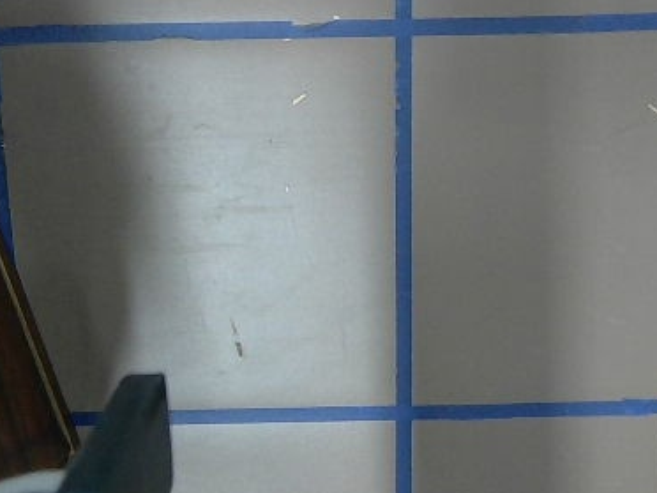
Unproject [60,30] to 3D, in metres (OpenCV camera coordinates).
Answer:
(-0.150, -0.121, 0.462)

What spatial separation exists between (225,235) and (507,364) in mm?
189

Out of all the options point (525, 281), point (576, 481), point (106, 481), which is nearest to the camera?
point (106, 481)

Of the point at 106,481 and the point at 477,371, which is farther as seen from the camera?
the point at 477,371

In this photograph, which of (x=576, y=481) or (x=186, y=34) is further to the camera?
(x=576, y=481)

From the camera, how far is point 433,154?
47.6 cm

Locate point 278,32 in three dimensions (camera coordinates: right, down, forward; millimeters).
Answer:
(-28, -120, 460)

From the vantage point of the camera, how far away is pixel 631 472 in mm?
527

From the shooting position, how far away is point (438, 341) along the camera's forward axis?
50.6cm

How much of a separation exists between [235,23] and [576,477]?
34.9 centimetres

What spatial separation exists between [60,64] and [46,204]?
0.269 feet

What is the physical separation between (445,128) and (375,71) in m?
0.05

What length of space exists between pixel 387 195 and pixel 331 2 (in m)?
0.12

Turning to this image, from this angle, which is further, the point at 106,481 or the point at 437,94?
the point at 437,94

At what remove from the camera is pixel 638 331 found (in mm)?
502

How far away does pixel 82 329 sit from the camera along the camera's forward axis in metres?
0.51

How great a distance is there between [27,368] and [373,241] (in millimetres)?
211

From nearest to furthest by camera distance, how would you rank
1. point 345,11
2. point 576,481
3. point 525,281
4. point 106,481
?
1. point 106,481
2. point 345,11
3. point 525,281
4. point 576,481

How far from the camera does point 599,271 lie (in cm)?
49.2

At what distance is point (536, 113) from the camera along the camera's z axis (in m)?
0.47

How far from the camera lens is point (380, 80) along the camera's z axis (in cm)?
46.5

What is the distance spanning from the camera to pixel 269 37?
461mm

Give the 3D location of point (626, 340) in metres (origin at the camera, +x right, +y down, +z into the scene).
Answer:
(0.182, 0.057, 0.503)
